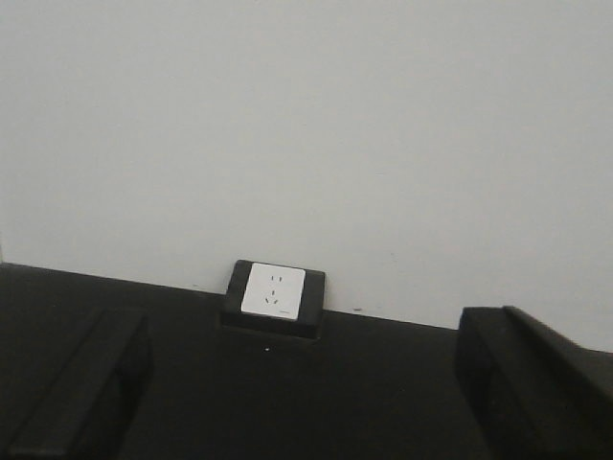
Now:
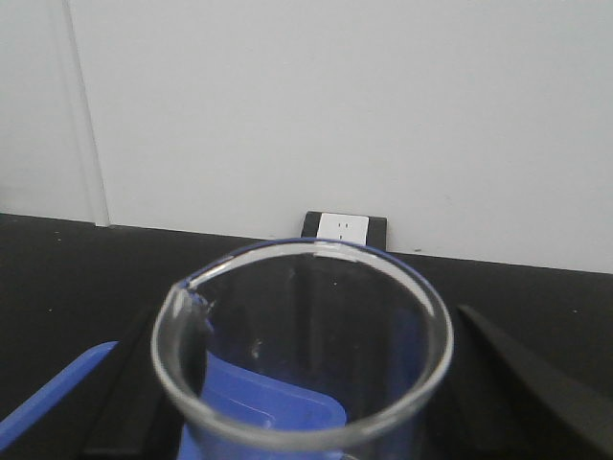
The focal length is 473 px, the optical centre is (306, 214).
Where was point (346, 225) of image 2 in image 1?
[279, 279]
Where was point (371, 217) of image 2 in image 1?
[307, 270]
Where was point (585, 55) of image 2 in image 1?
[537, 114]
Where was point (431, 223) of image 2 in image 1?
[372, 280]
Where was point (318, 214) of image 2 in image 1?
[249, 264]
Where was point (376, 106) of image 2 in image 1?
[319, 150]
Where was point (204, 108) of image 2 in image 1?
[124, 137]
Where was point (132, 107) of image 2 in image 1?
[38, 129]
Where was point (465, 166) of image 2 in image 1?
[410, 221]
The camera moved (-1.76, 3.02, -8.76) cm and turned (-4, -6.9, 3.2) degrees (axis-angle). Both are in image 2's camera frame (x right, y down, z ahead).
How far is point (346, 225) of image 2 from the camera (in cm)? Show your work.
Same point in image 1: (279, 279)
Lens distortion: small
Corrected for the turn = (279, 279) rotated by (4, 6.9, -3.2) degrees = (339, 245)
Shift in y = 245 − 225 = 20 px
Pixels from centre = 245 − 214 = 31 px
Depth = (focal length × move down − pixels from centre × move ahead) / shift = (473 × 3.02 − 31 × (-8.76)) / 20 = (1428.46 − (-271.56)) / 20 = 1700.02 / 20 = 85.0 cm
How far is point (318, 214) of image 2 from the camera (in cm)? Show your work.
Same point in image 1: (249, 264)
Lens distortion: small
Corrected for the turn = (249, 264) rotated by (4, 6.9, -3.2) degrees = (308, 232)
Shift in y = 232 − 214 = 18 px
Pixels from centre = 232 − 214 = 18 px
Depth = (focal length × move down − pixels from centre × move ahead) / shift = (473 × 3.02 − 18 × (-8.76)) / 18 = (1428.46 − (-157.68)) / 18 = 1586.14 / 18 = 88.1 cm
